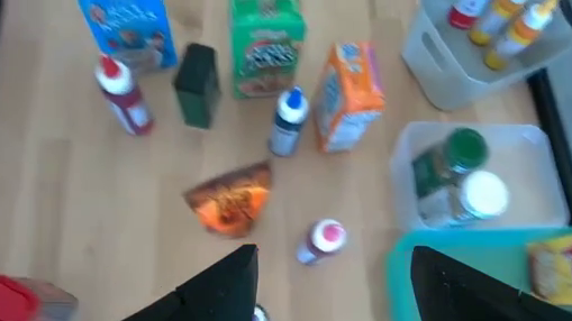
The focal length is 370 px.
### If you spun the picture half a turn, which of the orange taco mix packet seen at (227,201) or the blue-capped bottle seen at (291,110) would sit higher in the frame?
the orange taco mix packet

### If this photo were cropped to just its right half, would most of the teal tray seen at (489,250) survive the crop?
yes

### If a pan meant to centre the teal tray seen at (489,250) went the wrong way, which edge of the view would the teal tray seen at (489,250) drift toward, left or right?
right

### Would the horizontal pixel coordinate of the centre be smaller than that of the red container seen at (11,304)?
no

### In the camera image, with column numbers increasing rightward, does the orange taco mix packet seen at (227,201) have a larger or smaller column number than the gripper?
smaller

